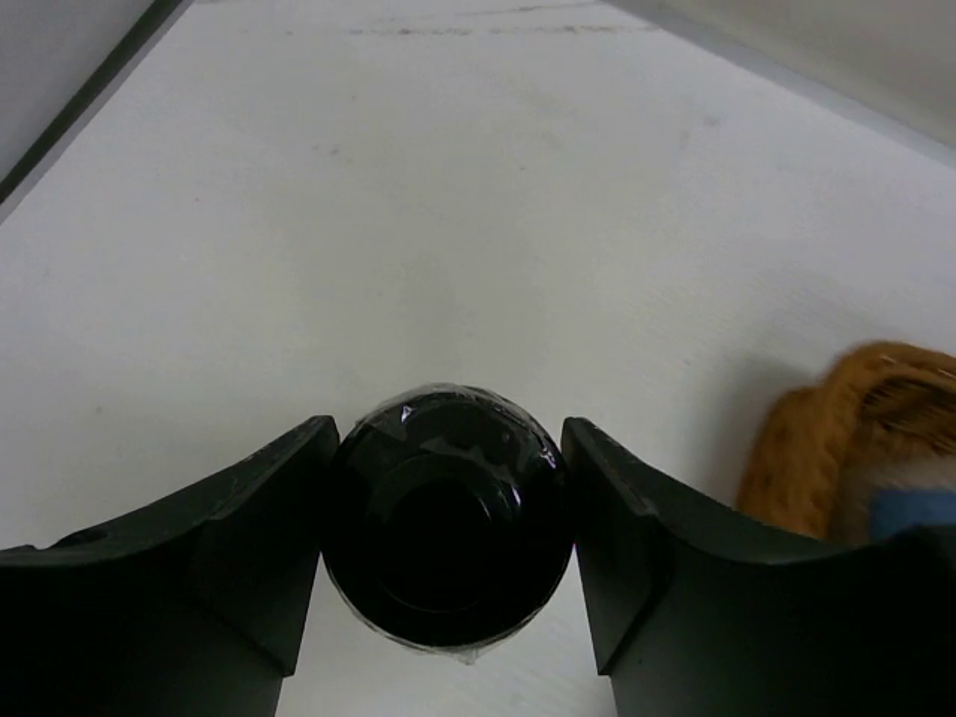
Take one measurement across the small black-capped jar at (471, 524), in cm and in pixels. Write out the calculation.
Actual span ≈ 5.1 cm
Edge pixels: (328, 487), (571, 551)
Apparent span = sqrt((571 - 328)^2 + (551 - 487)^2) = 251 px
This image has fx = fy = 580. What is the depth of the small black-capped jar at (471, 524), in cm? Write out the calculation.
Distance = focal length * actual span / apparent span = 580 * 5.1 / 251 = 11.8 cm
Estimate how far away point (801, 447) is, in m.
0.23
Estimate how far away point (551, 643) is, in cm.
26.2
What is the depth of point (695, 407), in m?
0.29
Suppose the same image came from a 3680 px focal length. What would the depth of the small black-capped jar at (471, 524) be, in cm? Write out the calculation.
Distance = focal length * actual span / apparent span = 3680 * 5.1 / 251 = 74.8 cm
